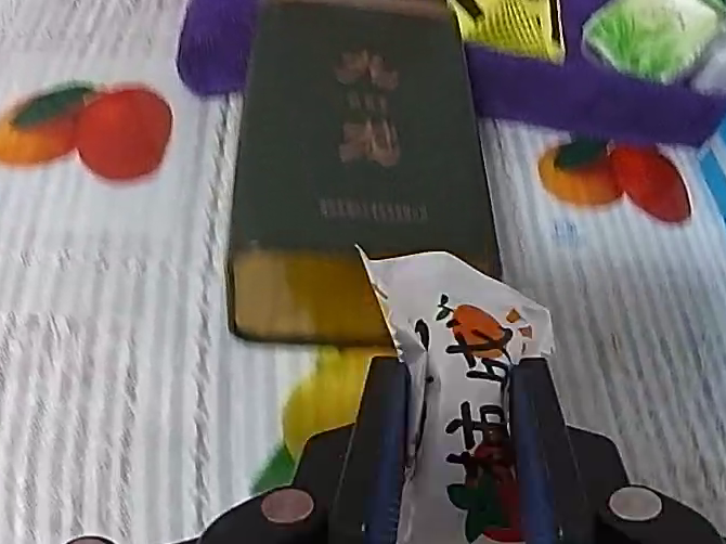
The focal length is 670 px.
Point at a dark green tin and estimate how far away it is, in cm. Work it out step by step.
Pixel: (360, 151)
Edge pixels: (236, 159), (488, 182)
Span in pixels = sqrt((488 - 236)^2 + (182 - 159)^2) = 253 px
Actual span ≈ 7.7 cm
Distance = focal length * actual span / span in pixels = 670 * 7.7 / 253 = 20.4 cm
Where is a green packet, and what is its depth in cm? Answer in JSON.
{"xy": [652, 21], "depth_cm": 34.0}
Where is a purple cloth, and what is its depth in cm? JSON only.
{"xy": [577, 96], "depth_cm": 30.6}
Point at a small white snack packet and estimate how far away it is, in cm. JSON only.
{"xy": [468, 357], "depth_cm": 11.7}
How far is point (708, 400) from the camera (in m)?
0.255
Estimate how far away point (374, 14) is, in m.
0.237
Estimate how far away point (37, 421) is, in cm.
17.6
